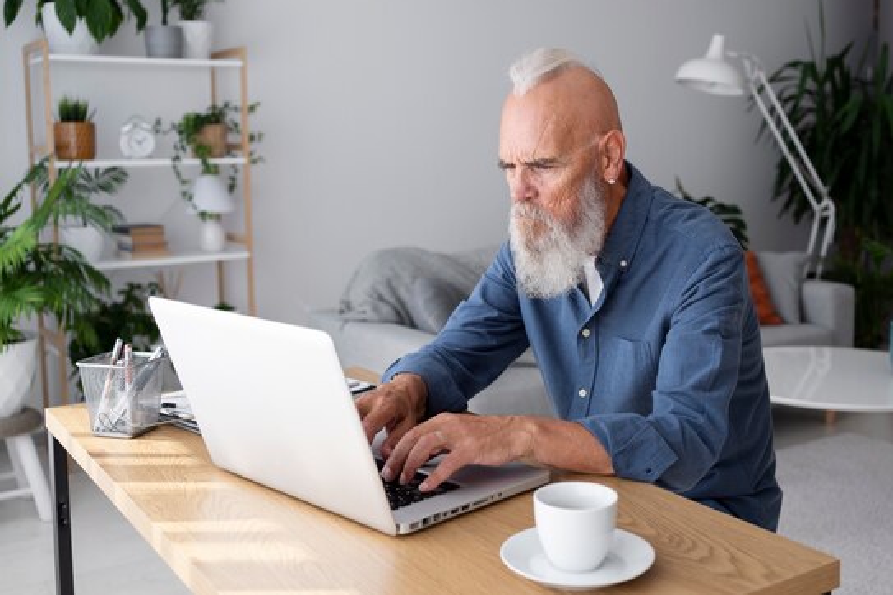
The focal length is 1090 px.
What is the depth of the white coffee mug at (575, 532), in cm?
104.2
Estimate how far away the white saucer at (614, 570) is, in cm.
108.0
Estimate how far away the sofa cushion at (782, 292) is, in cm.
469.1
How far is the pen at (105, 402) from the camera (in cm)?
162.5
